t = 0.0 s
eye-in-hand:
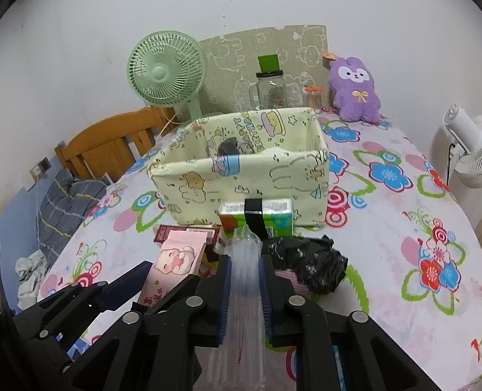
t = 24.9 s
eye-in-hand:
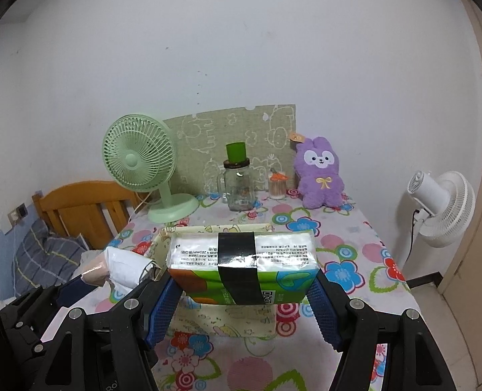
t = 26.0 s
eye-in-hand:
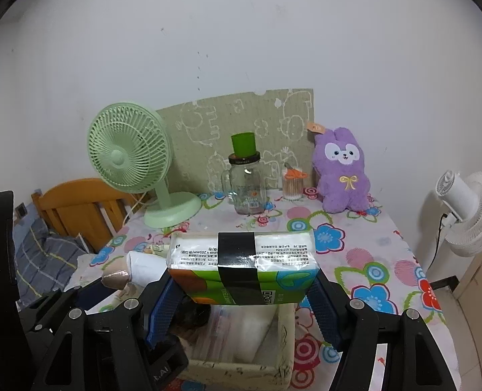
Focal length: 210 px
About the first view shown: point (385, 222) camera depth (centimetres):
21
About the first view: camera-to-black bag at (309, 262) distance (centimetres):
16
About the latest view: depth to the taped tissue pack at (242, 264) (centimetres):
9
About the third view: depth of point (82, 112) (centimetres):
56
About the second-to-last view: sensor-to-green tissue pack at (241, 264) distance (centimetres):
9
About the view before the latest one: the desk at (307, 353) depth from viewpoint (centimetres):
20
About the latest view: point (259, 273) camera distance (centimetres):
9
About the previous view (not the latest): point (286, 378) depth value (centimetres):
18
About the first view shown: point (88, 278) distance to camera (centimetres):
23
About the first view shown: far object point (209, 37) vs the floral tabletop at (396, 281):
point (209, 37)
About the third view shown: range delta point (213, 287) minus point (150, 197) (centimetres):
-58
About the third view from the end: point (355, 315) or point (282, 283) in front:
point (355, 315)
